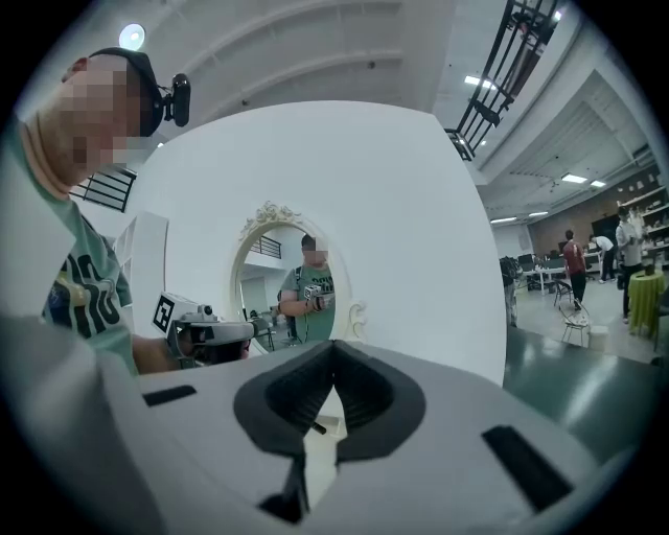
Looking at the point at x=295, y=214 and the point at x=254, y=126, what sits nearer the lens is the point at x=295, y=214.
Measured from the camera, the point at x=277, y=158 is 63.9 cm away.
In this image, the depth of the point at x=326, y=367 is roughly 9.1 cm.
Of the point at x=435, y=207 and the point at x=256, y=262, nearest the camera position is the point at x=435, y=207.
The distance between the lens and the point at x=290, y=219 is 57.5 cm.
The segment joining the point at x=277, y=158 and the point at x=295, y=214 has a length of 34.4 cm.
